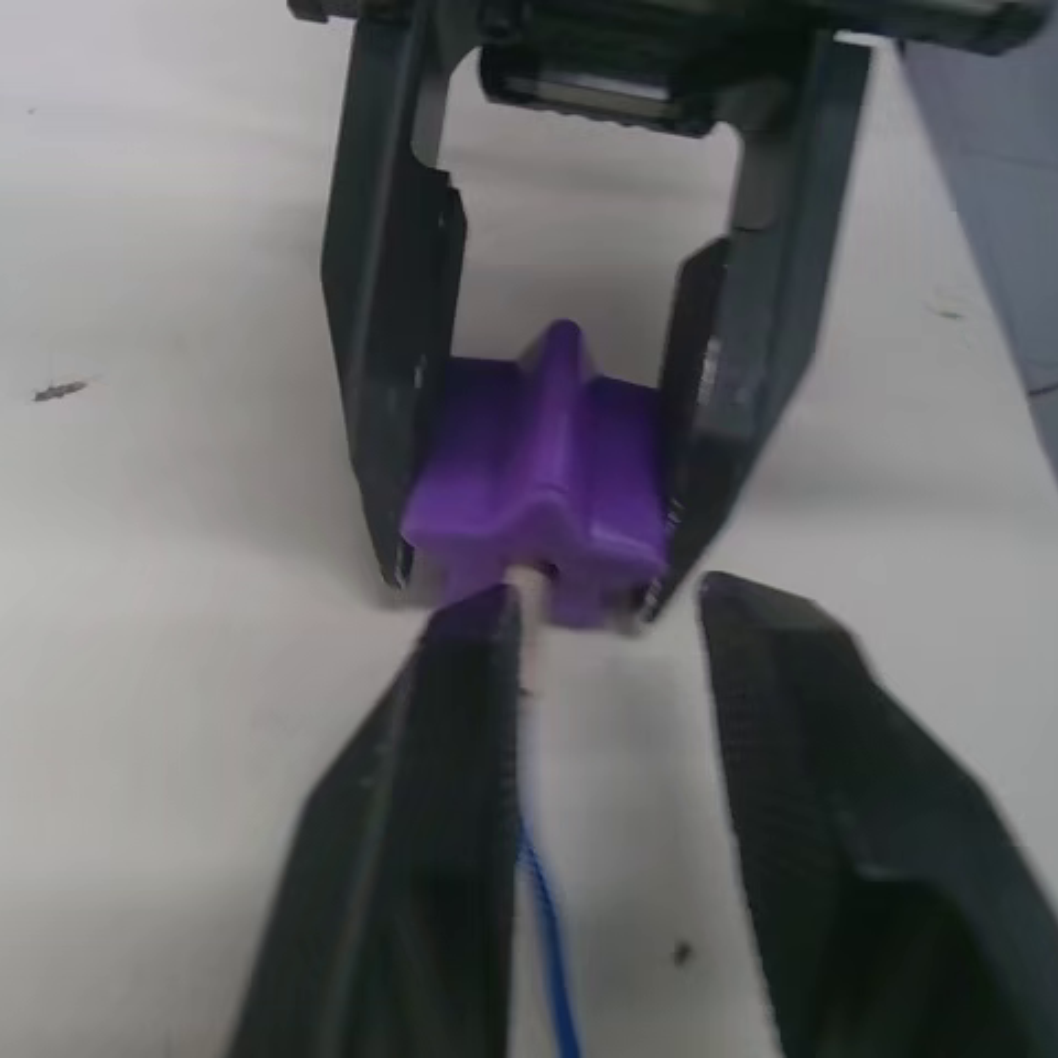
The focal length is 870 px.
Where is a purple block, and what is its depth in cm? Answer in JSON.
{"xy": [541, 468], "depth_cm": 9.9}
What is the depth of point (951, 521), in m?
0.14
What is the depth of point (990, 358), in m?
0.16
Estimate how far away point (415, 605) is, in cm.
11.4
